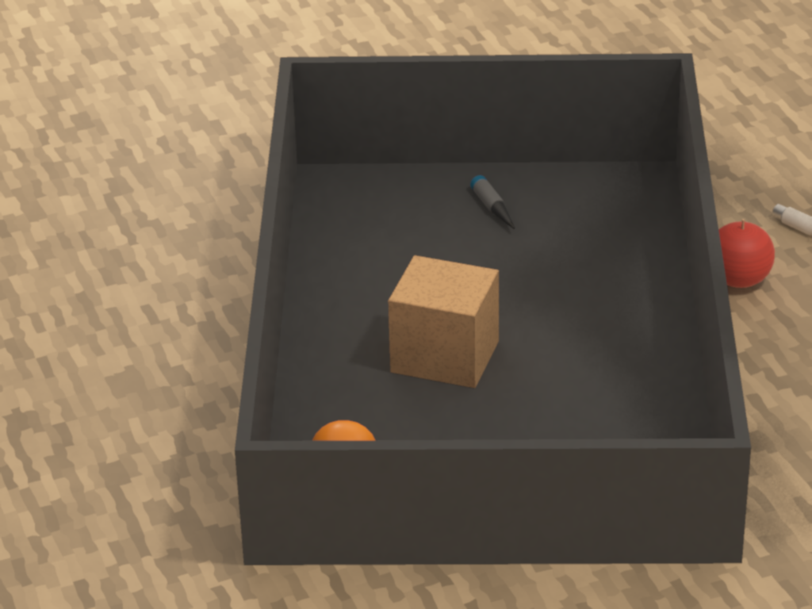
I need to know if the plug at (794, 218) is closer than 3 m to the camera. yes
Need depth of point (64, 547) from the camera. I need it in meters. 2.00 m
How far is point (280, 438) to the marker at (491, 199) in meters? 0.39 m
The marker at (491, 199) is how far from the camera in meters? 2.37 m
